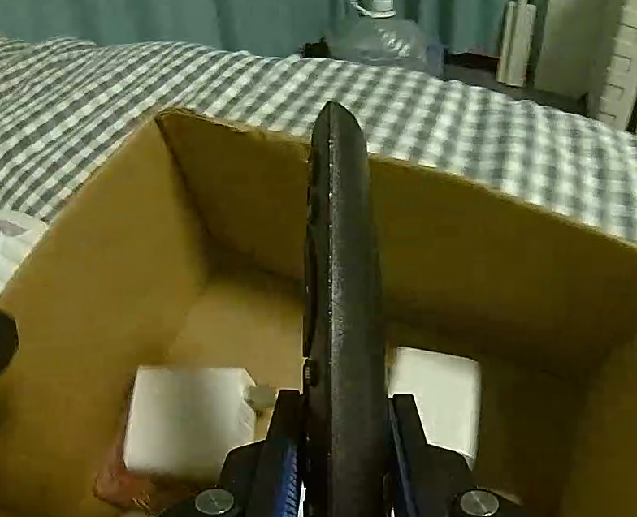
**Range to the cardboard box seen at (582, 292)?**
Maybe 16.6 cm.

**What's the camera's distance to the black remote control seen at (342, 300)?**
Looks like 10.4 cm.

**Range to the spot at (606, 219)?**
Depth: 27.4 cm.

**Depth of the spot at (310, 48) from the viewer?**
Estimated at 193.7 cm.

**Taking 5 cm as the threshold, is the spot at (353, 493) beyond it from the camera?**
yes

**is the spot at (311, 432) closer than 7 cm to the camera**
no

